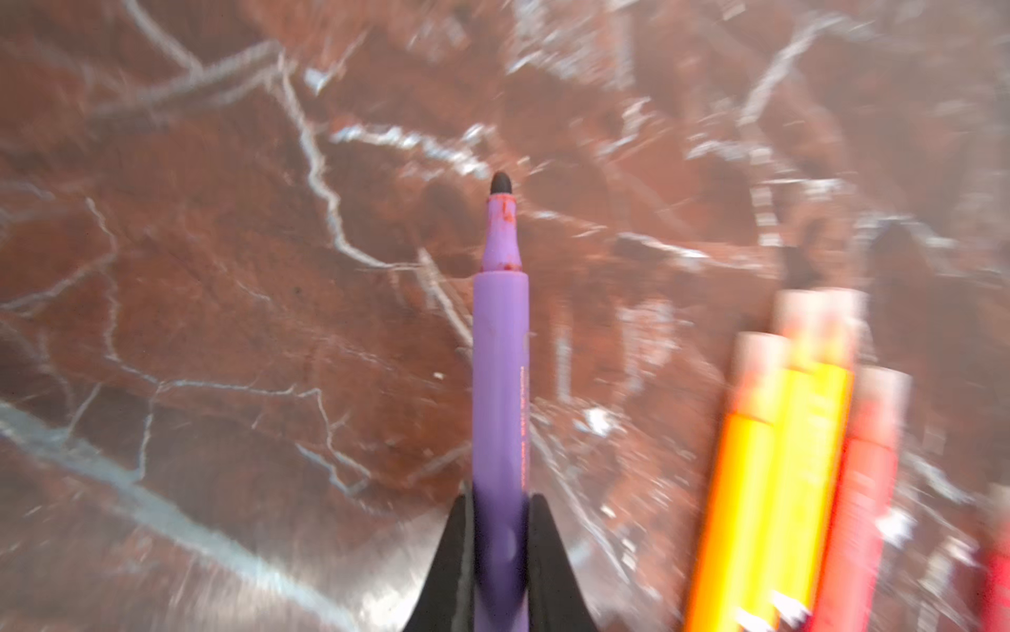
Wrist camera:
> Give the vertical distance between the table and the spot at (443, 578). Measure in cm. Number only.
6.2
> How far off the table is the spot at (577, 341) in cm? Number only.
0.0
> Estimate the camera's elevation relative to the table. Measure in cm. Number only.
12.9
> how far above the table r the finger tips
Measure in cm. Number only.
3.4
